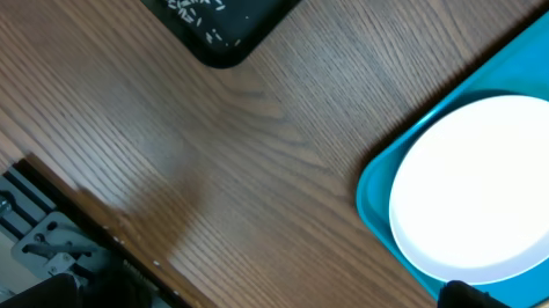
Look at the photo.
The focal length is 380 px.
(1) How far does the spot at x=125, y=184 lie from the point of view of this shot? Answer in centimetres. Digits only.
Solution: 34.7
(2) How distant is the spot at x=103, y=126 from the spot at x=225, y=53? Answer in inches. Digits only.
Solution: 5.0
